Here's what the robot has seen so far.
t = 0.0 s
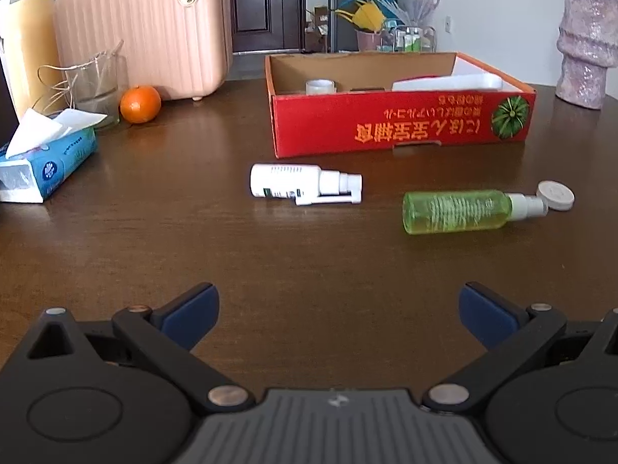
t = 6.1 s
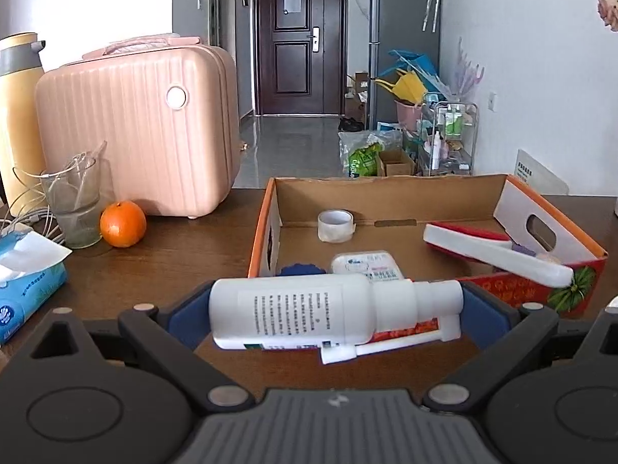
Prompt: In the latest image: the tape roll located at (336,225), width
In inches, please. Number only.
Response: 2

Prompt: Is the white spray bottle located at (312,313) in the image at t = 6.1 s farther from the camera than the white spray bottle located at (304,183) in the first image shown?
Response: No

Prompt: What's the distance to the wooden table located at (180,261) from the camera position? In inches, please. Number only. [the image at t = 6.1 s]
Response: 16

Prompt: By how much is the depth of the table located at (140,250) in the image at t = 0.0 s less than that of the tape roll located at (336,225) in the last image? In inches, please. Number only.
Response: 7

